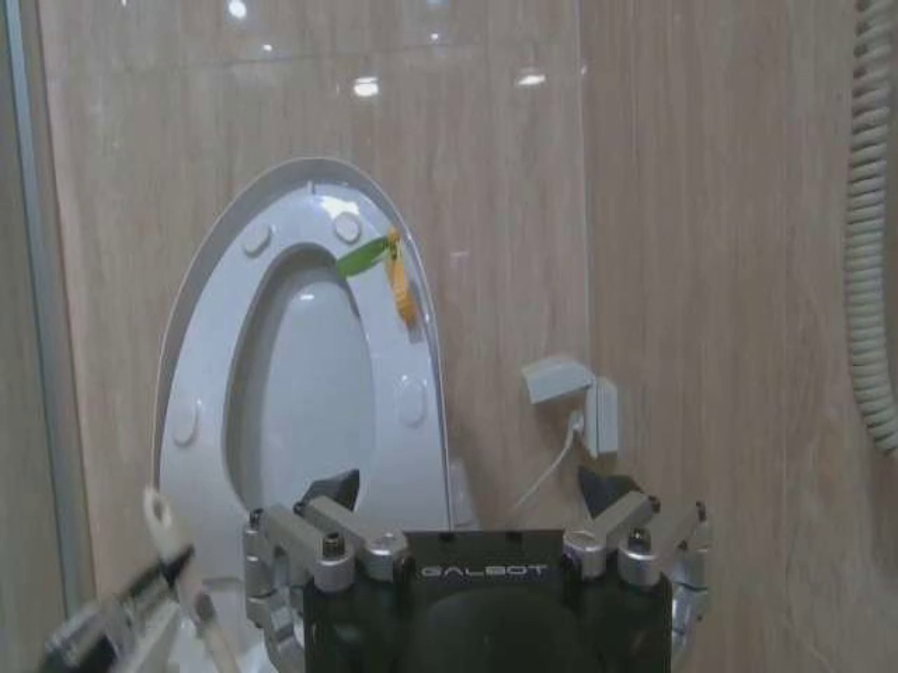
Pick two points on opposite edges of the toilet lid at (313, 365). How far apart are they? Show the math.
Real span ≈ 37.1 cm
Edge pixels: (158, 378), (438, 356)
Span in pixels = √((438 - 158)² + (378 - 356)²) = 281 px
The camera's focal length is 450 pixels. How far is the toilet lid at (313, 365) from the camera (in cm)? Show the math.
Depth = focal length × real span / span in pixels = 450 × 37.1 / 281 = 59.4 cm
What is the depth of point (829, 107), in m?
0.346
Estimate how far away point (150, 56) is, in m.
0.898
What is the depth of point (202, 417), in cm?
58.5
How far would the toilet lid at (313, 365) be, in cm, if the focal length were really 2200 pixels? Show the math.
Depth = focal length × real span / span in pixels = 2200 × 37.1 / 281 = 290.5 cm
